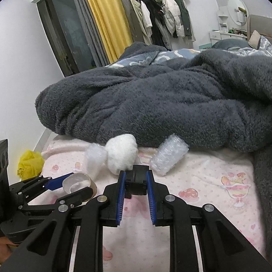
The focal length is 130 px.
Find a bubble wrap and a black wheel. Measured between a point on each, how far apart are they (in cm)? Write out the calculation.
Bubble wrap: at (168, 156), depth ≈ 18.8 cm
Black wheel: at (136, 184), depth ≈ 11.1 cm
Offset in the image plane ≈ 5.0 cm
Depth offset = 18.8 - 11.1 = 7.7 cm
Distance = sqrt(offset in the image plane^2 + depth offset^2) = sqrt(5.0^2 + 7.7^2) = 9.2 cm
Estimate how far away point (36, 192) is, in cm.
14.4
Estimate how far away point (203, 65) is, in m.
0.250
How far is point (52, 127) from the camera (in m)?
0.307
